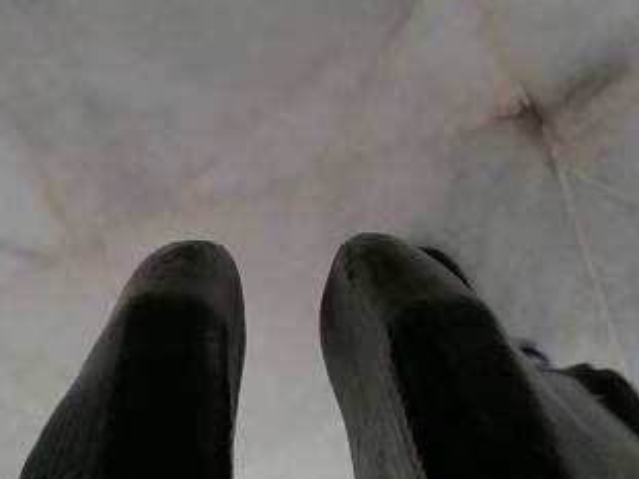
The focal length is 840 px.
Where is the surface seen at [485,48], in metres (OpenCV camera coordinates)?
(0.129, -0.151, 0.672)

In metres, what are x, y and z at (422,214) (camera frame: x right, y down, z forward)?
(0.080, -0.020, 0.677)

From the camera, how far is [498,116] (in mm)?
671

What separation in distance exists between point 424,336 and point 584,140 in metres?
0.63

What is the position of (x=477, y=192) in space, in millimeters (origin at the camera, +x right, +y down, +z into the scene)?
(122, -38, 673)

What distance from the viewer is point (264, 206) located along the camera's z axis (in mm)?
689

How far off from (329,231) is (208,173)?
11.2 cm

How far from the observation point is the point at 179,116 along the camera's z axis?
695mm

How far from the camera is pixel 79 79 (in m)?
0.70

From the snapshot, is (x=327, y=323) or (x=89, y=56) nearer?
(x=327, y=323)

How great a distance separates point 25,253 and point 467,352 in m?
0.70

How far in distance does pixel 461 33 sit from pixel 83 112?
32.1 centimetres

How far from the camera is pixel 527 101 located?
669mm

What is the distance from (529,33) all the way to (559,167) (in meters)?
0.11

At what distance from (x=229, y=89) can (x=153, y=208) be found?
0.391ft

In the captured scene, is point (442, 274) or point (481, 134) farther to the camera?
point (481, 134)

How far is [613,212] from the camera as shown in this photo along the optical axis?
2.179ft

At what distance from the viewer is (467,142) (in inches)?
26.51

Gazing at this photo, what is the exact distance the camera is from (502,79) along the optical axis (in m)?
0.67

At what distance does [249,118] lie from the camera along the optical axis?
689 millimetres

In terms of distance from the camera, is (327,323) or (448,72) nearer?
(327,323)
